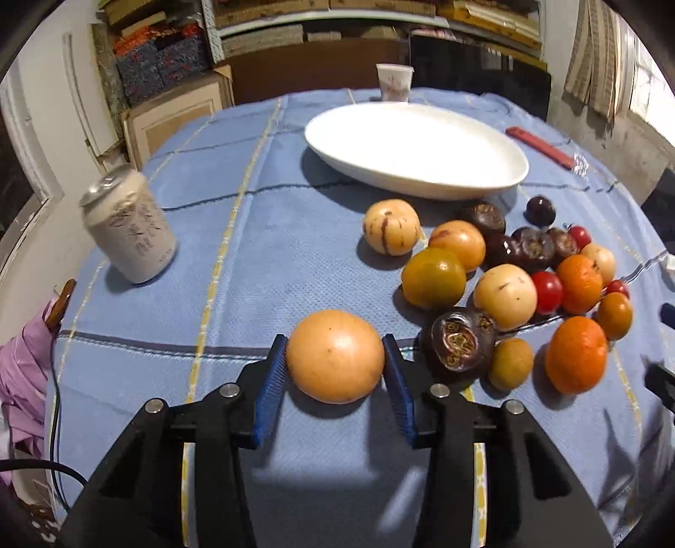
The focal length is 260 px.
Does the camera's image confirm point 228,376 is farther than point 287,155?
No

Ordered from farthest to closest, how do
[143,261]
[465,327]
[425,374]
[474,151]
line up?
[474,151], [143,261], [465,327], [425,374]

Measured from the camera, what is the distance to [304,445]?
0.360 ft

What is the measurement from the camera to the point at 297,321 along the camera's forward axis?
0.507 ft

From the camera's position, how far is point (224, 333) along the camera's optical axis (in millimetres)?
152

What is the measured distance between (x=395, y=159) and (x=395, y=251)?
0.153 m

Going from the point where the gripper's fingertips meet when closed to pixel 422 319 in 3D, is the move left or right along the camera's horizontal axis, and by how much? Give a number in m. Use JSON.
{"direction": "right", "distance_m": 0.054}

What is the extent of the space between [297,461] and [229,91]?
4.416ft

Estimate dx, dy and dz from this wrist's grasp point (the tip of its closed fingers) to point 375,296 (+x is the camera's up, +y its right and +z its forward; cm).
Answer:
(2.3, 2.6, 3.1)

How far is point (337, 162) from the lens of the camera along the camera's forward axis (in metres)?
0.200

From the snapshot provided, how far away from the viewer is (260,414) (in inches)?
2.69

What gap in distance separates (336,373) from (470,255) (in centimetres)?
11.6

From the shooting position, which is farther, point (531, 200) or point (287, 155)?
point (287, 155)

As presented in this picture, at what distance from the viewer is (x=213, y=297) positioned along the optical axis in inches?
6.67

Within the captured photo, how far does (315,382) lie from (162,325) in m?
0.132

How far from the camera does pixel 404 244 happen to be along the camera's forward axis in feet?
0.520

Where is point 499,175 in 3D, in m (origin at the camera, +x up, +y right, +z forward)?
(0.114, 0.184, 0.229)

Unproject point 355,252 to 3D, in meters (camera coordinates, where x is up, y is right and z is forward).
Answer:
(0.018, 0.016, 0.186)

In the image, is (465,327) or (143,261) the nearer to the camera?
(465,327)

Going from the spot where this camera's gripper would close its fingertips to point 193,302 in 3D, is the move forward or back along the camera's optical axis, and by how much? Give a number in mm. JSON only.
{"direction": "forward", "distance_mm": 37}

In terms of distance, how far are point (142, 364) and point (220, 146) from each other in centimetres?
33.6

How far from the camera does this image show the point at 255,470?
0.332 feet

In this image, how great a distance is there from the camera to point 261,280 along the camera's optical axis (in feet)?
0.577

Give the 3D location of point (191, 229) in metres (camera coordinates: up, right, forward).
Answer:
(0.046, -0.135, 0.219)

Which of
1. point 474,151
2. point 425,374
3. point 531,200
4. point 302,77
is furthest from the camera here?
point 302,77

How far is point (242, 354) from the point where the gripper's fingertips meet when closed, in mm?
56

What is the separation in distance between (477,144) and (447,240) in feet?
0.762
